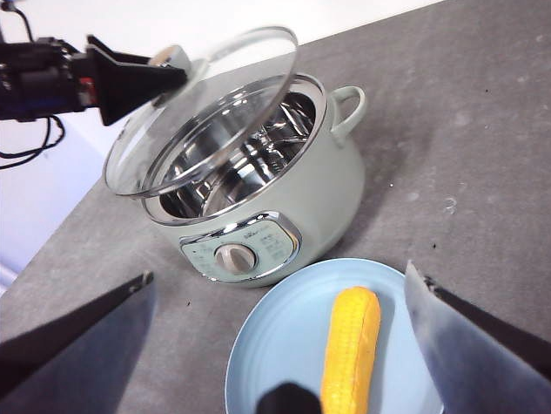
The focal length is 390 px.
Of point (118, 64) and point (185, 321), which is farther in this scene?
point (185, 321)

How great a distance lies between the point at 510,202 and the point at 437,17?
43.2 centimetres

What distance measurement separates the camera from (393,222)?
1.390 ft

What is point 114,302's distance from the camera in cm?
10.4

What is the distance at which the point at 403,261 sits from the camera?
15.25 inches

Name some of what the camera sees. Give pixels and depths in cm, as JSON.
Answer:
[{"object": "steamer", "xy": [319, 173], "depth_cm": 37.2}, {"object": "corn", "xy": [352, 347], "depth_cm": 31.2}]

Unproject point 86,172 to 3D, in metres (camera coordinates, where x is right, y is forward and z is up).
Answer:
(-0.692, 1.460, 0.128)

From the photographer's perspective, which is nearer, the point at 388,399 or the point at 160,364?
the point at 388,399

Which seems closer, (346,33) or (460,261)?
(460,261)

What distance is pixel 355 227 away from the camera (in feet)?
1.46

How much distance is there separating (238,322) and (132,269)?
0.24m

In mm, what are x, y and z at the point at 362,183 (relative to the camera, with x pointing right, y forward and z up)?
(98, 439, 26)

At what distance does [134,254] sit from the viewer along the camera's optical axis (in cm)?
62.7

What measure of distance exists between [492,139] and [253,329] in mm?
329

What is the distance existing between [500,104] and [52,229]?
141.8cm

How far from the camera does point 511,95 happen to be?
46.2 cm

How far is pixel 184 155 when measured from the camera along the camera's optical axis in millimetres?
493

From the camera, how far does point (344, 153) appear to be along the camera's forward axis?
1.315 feet
